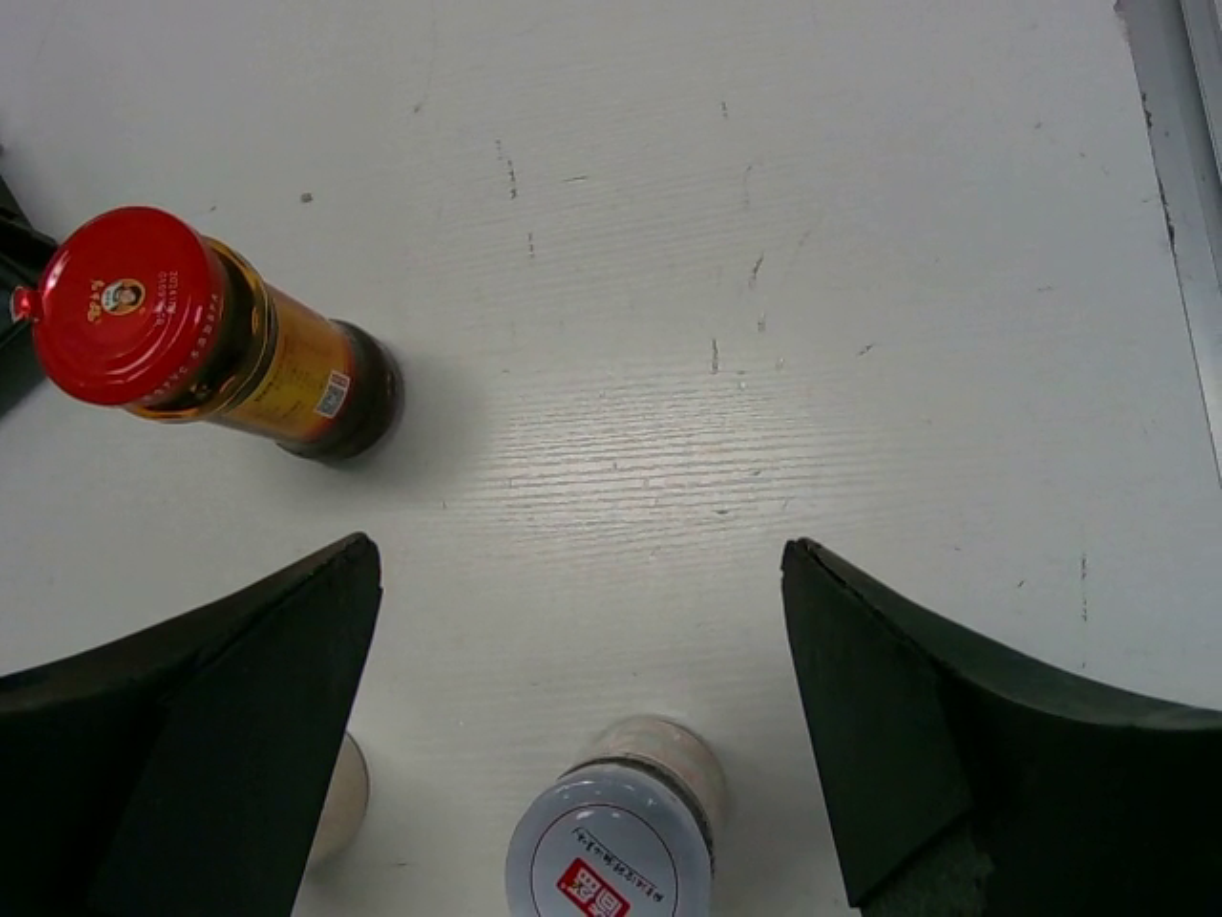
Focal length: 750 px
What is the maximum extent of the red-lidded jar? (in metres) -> Around 0.138 m long.
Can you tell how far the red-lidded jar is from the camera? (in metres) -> The depth is 0.229 m.
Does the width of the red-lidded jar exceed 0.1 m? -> No
